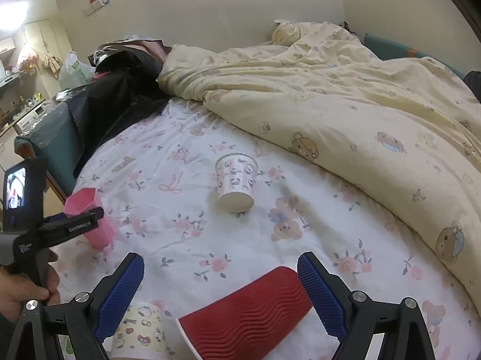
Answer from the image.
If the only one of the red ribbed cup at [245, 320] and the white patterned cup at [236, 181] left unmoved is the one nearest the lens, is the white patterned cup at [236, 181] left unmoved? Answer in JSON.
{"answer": "no"}
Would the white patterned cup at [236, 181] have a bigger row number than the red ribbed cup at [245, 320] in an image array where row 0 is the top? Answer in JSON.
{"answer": "no"}
